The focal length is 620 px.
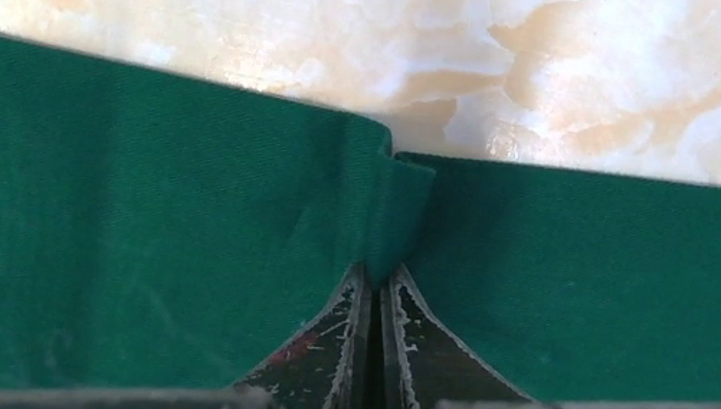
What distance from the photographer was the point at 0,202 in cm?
15.5

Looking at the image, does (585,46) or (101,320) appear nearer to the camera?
(585,46)

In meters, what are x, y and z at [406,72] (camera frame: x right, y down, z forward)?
(0.010, -0.029, 0.138)

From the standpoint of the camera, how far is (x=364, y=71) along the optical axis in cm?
13.9

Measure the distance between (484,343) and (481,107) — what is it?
0.191 ft

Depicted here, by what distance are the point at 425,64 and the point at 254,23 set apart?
3.9 centimetres

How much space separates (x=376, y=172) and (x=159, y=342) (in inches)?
2.78

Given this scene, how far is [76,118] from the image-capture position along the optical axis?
0.147 meters

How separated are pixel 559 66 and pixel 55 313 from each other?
136 mm

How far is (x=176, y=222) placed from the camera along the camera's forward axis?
0.495ft

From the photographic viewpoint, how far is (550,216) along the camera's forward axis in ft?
0.472

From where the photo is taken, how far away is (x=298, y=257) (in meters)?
0.151

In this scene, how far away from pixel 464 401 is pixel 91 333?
120 mm

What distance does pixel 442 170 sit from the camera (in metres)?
0.143

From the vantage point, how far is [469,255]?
0.148 m

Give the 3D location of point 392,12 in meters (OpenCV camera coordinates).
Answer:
(0.007, -0.042, 0.134)

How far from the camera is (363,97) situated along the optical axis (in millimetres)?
140

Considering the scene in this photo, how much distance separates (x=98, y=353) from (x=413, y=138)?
0.317 ft

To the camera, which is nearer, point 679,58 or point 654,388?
point 679,58

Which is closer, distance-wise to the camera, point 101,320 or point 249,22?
point 249,22

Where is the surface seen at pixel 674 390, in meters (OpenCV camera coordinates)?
(0.079, 0.047, 0.152)
